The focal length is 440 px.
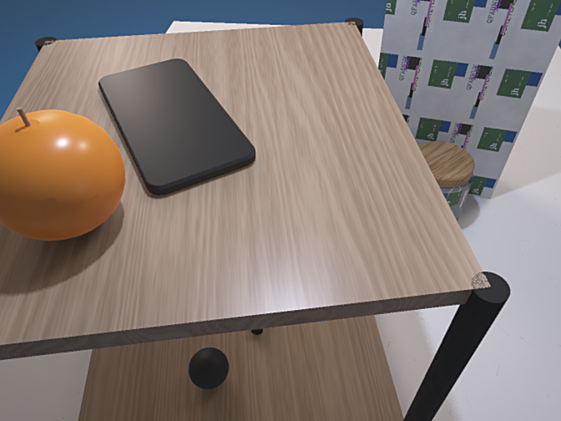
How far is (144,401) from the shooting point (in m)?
0.442

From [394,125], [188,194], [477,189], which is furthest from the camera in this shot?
[477,189]

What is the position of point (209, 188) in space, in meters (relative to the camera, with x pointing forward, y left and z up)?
(0.291, 0.047, 0.014)

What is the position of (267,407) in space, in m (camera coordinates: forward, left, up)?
(0.433, 0.013, -0.193)

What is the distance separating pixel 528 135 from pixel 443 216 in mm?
588

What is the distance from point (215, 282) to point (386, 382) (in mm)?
284

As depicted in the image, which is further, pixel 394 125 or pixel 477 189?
pixel 477 189

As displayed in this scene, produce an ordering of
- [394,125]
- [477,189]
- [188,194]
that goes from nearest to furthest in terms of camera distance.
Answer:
[188,194] → [394,125] → [477,189]

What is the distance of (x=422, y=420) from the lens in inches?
13.92

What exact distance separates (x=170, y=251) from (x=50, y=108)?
0.632 feet

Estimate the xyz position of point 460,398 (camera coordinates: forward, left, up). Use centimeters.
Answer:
(44.5, -18.4, -19.2)

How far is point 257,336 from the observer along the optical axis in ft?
1.594

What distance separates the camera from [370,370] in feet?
1.491

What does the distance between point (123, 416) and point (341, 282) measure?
314 millimetres

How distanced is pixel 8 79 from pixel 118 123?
7.633ft

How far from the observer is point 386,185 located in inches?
11.32

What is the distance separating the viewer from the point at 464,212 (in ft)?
2.042

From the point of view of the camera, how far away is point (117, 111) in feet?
1.120

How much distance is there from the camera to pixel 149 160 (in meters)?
0.300

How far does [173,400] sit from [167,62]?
0.322m

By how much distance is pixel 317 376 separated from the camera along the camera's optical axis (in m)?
0.452
